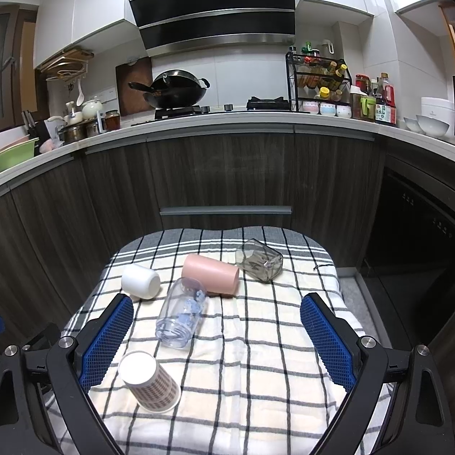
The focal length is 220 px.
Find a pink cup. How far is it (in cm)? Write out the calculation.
Position in the image: (216, 275)
Edges: (183, 267), (237, 282)
Size in the image = sqrt((237 - 183)^2 + (282 - 267)^2) = 56 px
True size: about 11.2 cm
Distance from the camera = focal length * true size / size in the image = 220 * 11.2 / 56 = 44.0 cm
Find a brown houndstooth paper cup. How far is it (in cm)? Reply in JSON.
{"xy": [144, 376], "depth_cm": 21.1}
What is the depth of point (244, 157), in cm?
82.7
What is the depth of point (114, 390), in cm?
26.3
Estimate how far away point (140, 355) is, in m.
0.241
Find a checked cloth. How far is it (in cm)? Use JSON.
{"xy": [258, 390], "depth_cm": 26.4}
